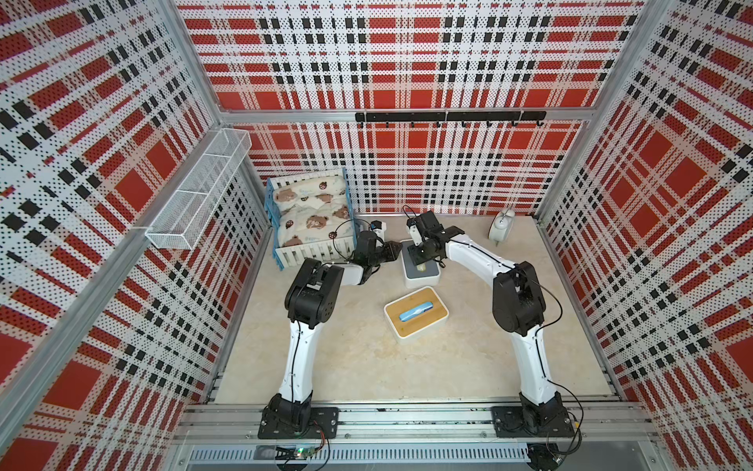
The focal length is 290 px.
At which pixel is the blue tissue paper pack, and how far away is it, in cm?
(408, 314), 89.8 cm
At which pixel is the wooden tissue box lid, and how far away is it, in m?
(408, 314), 0.898 m
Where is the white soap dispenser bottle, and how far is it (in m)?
(501, 225), 1.052 m
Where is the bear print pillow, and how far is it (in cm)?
(316, 209), 114.5 cm
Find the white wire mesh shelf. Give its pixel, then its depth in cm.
(180, 227), 69.5 cm
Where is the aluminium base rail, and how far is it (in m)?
(371, 436), 0.743 m
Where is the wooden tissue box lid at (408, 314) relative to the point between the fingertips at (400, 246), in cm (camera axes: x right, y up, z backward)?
1.9, -21.2, 16.3
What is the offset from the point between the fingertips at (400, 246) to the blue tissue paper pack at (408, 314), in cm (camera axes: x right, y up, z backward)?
2.0, -21.3, 16.4
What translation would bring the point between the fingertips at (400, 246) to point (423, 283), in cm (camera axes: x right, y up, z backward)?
7.7, -13.0, 6.4
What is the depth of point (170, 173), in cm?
73.3
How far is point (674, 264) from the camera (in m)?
0.68
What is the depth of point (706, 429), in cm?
61.9
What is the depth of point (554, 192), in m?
1.14
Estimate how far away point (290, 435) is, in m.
0.68
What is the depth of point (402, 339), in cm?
85.7
